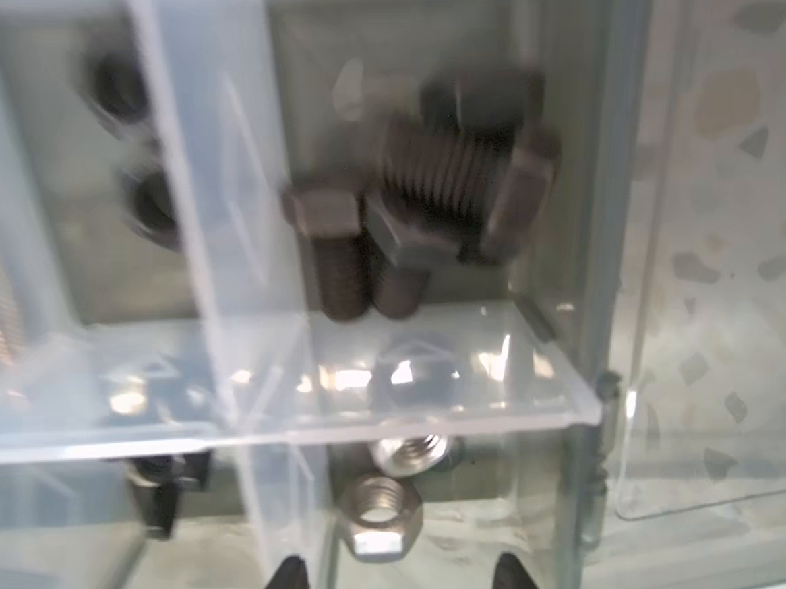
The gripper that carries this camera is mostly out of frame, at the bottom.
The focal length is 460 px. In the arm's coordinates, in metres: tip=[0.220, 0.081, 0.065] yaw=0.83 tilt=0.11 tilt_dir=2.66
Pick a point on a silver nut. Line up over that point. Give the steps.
Silver nut: at (381, 505)
Spot straight below the gripper: (401, 438)
Error right in the image ~ -0.007 m
Error up in the image ~ -0.024 m
Image right, in the arm's axes = (cos(yaw), sin(yaw)) = (cos(0.83), sin(0.83)) = (0.675, 0.738)
Image up, in the arm's axes = (-sin(yaw), cos(yaw)) = (-0.738, 0.675)
Move = error right * image right + error up * image up = -0.007 * (0.675, 0.738) + (-0.024) * (-0.738, 0.675) = (0.013, -0.021) m
Target = tip + move = (0.220, 0.081) + (0.013, -0.021) = (0.233, 0.060) m
Distance to move = sqrt(0.013**2 + (-0.021)**2) = 0.025 m
Lined up before moving (within 0.02 m)? 0.025 >= 0.02, so no
